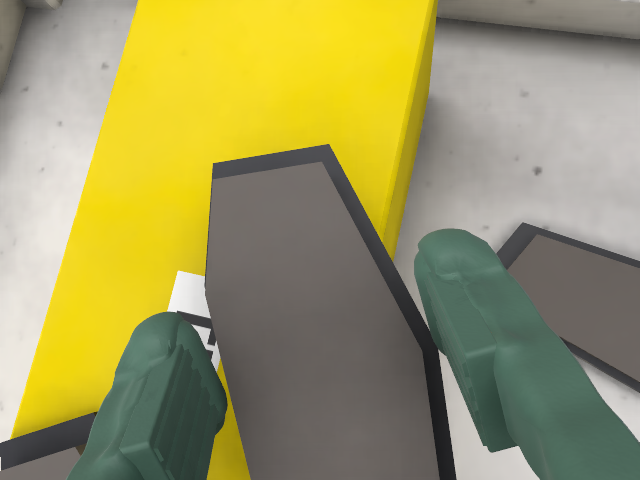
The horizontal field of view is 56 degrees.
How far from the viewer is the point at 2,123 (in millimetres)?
319

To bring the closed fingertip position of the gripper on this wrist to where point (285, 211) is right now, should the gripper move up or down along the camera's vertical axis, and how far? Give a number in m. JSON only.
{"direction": "up", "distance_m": 0.027}

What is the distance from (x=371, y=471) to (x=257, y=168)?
0.251 ft

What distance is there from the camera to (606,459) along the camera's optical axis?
2.78 inches

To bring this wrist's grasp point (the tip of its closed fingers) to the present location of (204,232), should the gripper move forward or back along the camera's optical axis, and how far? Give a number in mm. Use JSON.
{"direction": "forward", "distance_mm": 53}

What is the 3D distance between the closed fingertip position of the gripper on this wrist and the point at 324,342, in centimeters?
0.5

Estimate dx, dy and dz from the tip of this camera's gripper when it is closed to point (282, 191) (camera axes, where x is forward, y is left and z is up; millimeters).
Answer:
(4, 8, 32)

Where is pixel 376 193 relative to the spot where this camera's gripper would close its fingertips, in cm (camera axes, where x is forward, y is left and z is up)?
(4.7, -1.8, 3.5)

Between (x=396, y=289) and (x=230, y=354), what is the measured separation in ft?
0.135

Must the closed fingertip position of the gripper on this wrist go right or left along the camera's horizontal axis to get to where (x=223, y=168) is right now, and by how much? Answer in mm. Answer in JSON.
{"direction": "left", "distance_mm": 24}

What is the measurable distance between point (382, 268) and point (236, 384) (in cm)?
4.3

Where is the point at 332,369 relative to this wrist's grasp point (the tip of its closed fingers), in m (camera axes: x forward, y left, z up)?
(-0.005, -0.004, -0.007)

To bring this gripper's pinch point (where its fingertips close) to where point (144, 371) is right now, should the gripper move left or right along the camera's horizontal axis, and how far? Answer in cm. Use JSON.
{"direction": "left", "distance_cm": 3.4}

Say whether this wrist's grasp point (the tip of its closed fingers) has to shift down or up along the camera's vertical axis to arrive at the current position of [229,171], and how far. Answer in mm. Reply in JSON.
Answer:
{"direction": "up", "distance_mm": 38}

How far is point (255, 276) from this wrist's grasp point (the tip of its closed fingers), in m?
0.018

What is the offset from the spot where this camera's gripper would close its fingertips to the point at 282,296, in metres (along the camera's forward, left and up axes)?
(-0.001, 0.007, 0.008)

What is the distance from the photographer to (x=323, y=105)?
189mm

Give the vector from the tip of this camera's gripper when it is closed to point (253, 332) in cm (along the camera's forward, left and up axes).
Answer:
(-0.1, 1.4, 0.0)

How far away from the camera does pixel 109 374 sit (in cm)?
18.3

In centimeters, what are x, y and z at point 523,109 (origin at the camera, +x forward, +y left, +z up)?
(28.1, -9.6, 6.2)
